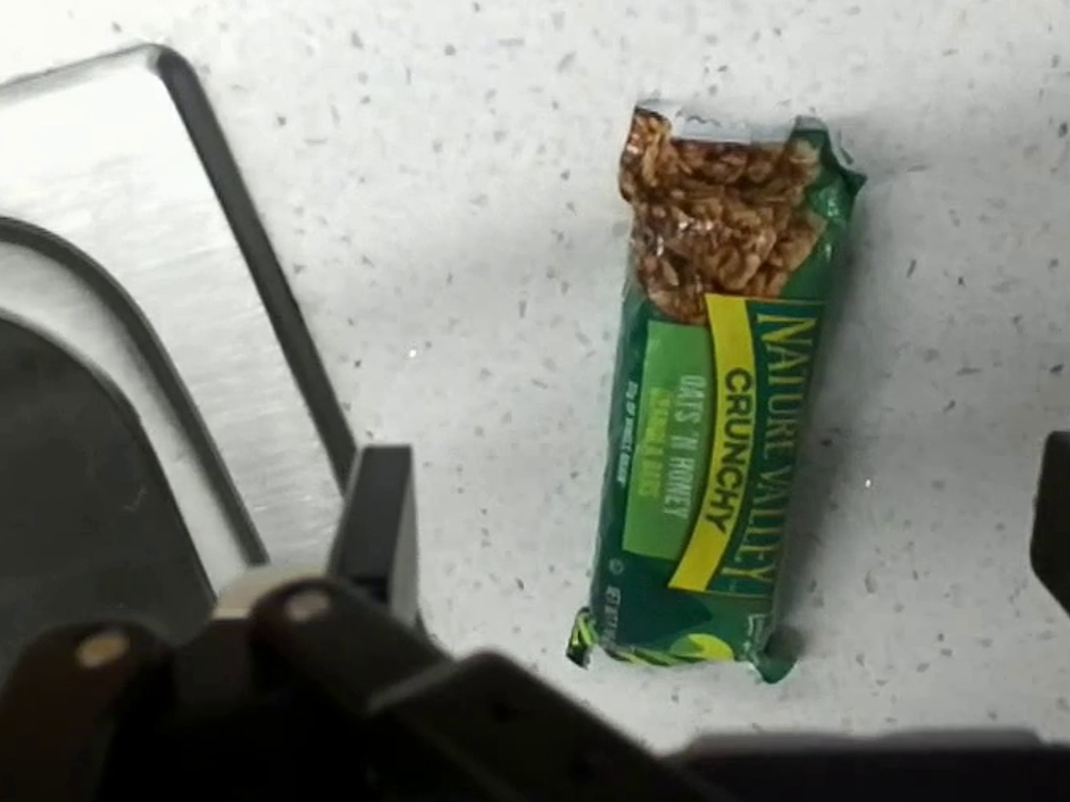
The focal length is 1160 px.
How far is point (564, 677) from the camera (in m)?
0.287
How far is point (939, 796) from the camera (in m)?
0.088
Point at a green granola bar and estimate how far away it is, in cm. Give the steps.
Pixel: (742, 197)
Edges: (689, 662), (746, 133)
Size in the image = √((746 - 689)² + (662 - 133)²) = 532 px
Physical size ≈ 11.5 cm
Distance = focal length × physical size / size in the image = 1160 × 11.5 / 532 = 25.1 cm
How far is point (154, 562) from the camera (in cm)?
43.2
